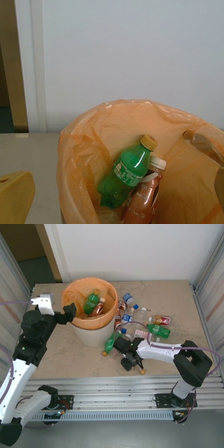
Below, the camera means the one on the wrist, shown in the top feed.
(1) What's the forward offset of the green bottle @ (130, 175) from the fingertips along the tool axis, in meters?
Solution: Around 0.179 meters to go.
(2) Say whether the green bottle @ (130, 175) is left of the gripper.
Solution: No.
